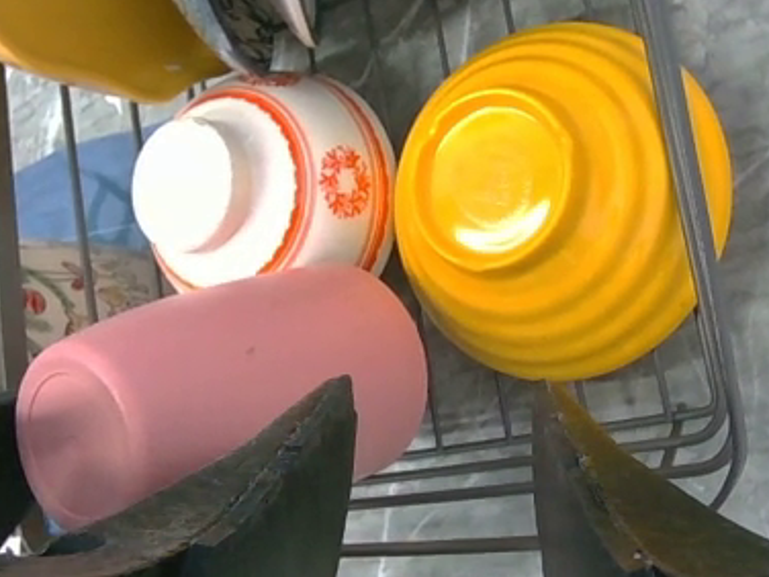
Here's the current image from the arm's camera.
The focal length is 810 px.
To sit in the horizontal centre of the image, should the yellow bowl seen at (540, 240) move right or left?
left
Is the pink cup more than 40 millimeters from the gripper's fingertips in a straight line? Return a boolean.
true
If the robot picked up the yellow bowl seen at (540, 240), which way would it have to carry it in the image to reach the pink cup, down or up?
down
